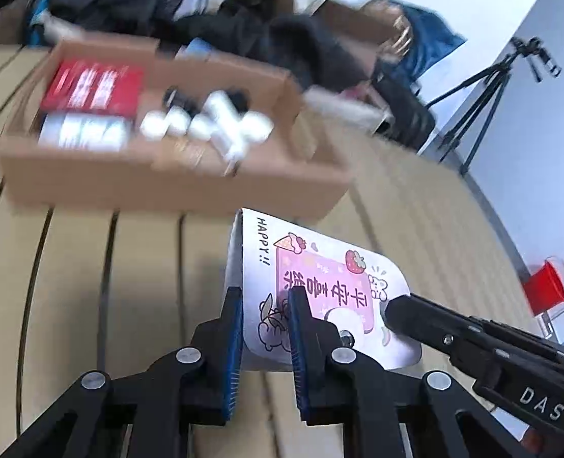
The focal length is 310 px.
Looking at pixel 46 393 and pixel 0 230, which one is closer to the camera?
pixel 46 393

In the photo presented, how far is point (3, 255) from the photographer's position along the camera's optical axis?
0.551 ft

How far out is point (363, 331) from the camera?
0.148m

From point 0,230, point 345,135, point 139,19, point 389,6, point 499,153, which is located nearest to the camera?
point 0,230

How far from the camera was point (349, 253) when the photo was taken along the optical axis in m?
0.179

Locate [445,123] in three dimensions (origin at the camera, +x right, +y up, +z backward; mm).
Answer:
(761, 476, -1248)

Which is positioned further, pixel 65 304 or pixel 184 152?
pixel 184 152

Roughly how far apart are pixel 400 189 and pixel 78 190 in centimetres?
47.1

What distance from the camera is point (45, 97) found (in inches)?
8.91

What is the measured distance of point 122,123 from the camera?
0.809ft

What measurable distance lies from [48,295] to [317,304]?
0.604ft

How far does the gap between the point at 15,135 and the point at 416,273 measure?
1.513 feet

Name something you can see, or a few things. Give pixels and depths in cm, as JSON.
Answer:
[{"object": "red packet", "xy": [92, 88], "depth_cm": 26.5}, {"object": "slatted tan table", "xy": [13, 299], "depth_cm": 15.7}, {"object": "open cardboard box", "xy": [176, 190], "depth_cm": 23.5}]

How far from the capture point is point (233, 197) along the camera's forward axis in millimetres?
264

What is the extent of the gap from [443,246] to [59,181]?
1.673ft

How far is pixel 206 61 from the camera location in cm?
34.8

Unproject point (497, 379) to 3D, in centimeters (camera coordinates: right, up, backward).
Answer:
(8.1, -5.7, -8.7)

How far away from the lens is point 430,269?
405mm
